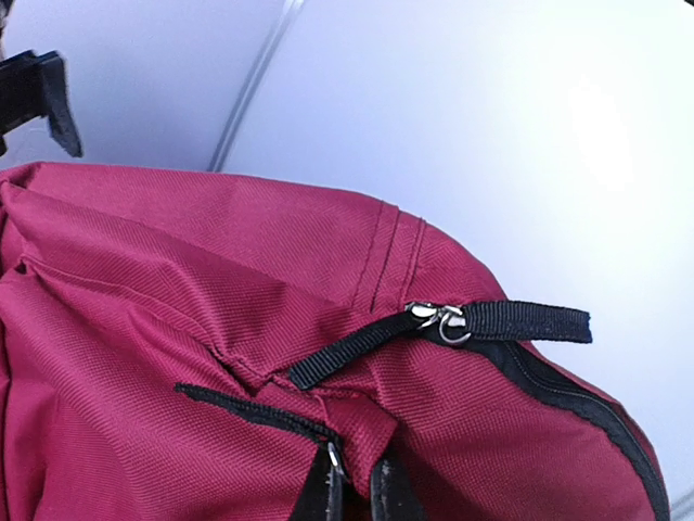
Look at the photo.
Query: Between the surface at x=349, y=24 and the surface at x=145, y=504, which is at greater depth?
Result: The surface at x=349, y=24
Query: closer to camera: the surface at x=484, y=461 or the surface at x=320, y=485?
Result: The surface at x=320, y=485
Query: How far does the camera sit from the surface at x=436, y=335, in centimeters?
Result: About 10.8 centimetres
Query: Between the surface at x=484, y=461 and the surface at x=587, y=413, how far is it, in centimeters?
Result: About 4.6 centimetres
